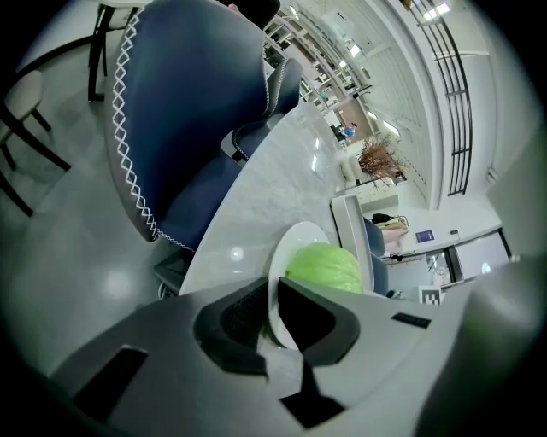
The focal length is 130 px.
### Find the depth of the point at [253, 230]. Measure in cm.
It's 11.4 cm away.

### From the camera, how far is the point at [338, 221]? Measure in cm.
The depth is 26.0 cm.

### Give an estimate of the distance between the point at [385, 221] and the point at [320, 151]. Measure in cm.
I'd say 356.4 cm.

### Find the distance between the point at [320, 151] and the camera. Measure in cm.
Estimated at 34.2 cm.

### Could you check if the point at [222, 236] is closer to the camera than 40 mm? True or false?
false

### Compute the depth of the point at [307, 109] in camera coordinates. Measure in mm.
I'd say 429 mm.

